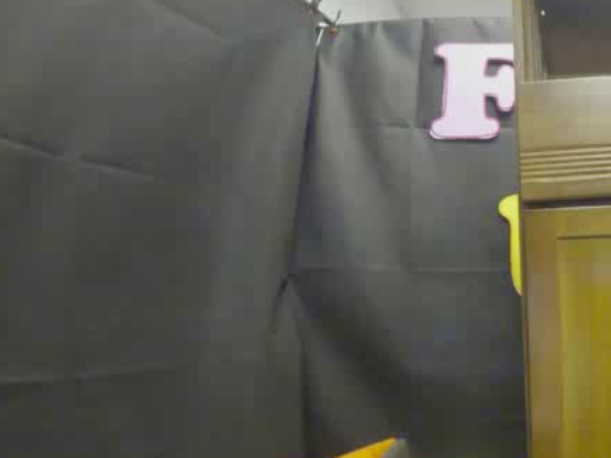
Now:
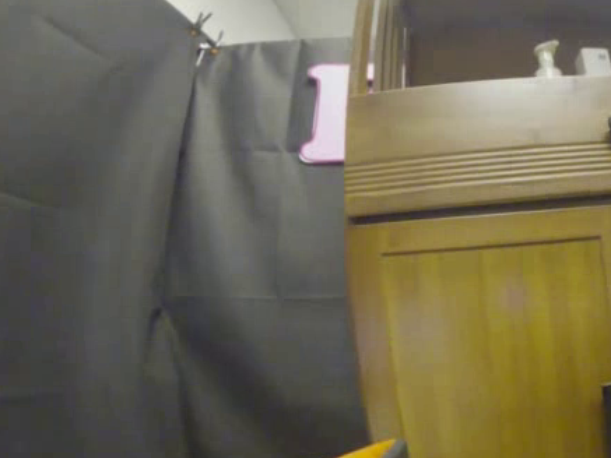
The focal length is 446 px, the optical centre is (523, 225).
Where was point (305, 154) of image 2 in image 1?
[435, 130]
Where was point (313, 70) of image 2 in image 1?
[439, 49]
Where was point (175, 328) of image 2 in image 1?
[300, 300]
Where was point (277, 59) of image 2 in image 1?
[401, 38]
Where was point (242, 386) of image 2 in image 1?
[363, 355]
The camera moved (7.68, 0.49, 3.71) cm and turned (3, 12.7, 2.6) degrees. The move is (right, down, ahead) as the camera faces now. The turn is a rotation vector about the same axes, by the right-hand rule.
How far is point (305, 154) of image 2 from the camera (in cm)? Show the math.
Match in image 1: (435, 130)
Lens distortion: too large to triangulate
Depth by eye ~ 106.3 cm
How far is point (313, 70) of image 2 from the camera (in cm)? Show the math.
Match in image 1: (439, 49)
Lens distortion: too large to triangulate
Depth by eye ~ 114.9 cm
